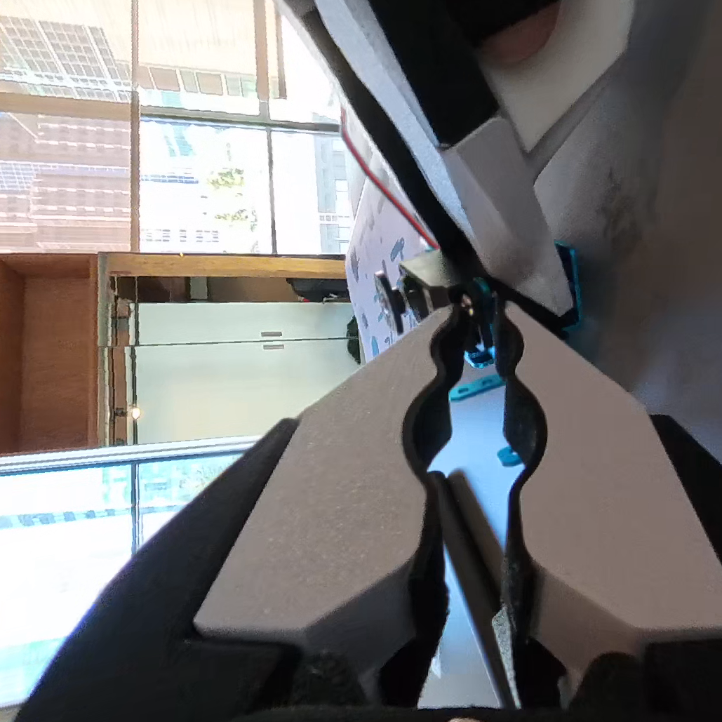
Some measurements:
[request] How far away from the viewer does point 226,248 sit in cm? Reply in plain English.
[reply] Point 226,248 has a depth from the camera of 387.6 cm.
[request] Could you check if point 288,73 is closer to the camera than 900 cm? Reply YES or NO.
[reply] YES
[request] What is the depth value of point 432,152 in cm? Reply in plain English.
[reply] The image puts point 432,152 at a depth of 11.7 cm.
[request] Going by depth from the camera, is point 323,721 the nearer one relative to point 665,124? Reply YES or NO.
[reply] YES
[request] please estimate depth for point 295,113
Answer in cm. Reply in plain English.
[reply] Relative to the camera, point 295,113 sits at a depth of 408.8 cm.
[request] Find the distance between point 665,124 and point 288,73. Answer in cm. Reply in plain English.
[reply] distance from point 665,124 to point 288,73 is roughly 448.6 cm
